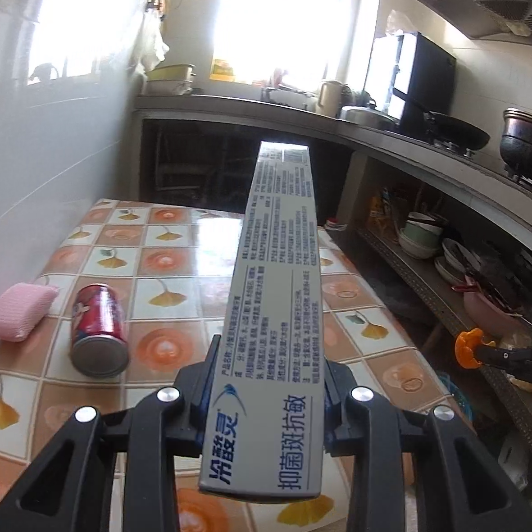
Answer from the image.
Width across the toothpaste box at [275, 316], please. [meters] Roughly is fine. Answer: 0.03 meters
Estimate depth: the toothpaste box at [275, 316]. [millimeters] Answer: 96 millimeters
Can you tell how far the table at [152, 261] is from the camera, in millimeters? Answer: 457 millimeters
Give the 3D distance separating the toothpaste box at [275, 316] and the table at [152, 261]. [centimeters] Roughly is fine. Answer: 41 centimeters
